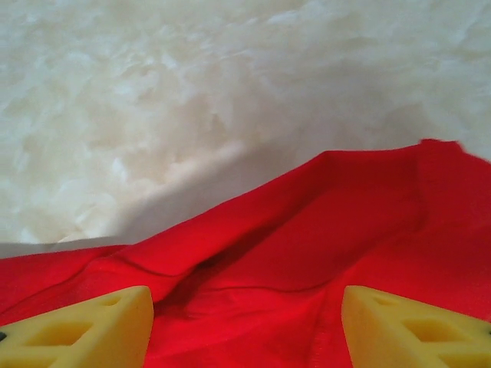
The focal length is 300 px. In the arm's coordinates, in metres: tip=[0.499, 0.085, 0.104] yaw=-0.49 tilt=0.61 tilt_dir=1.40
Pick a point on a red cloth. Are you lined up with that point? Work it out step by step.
Red cloth: pixel (248, 279)
Spot straight below the gripper: (275, 268)
Error right in the picture ≈ -0.015 m
Error up in the picture ≈ -0.006 m
Picture right, in the arm's axes = (cos(yaw), sin(yaw)) = (cos(-0.49), sin(-0.49)) = (0.882, -0.471)
Picture up, in the arm's axes = (-sin(yaw), cos(yaw)) = (0.471, 0.882)
Move = error right * picture right + error up * picture up = -0.015 * (0.882, -0.471) + (-0.006) * (0.471, 0.882) = (-0.016, 0.002) m
Target = tip + move = (0.499, 0.085) + (-0.016, 0.002) = (0.483, 0.087) m
Distance to move = sqrt((-0.016)^2 + 0.002^2) = 0.016 m
Lined up (within 0.02 m)? 0.016 < 0.02, so yes
